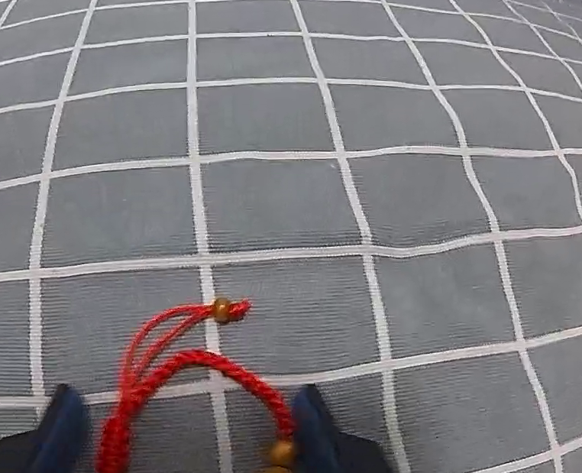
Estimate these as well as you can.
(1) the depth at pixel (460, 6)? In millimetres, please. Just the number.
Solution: 246
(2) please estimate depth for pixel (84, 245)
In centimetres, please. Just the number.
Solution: 12.8
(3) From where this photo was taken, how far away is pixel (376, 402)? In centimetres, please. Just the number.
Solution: 11.9
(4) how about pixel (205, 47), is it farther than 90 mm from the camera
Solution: yes
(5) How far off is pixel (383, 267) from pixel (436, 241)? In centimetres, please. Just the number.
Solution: 2.2
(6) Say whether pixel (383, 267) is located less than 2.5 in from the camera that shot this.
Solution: no
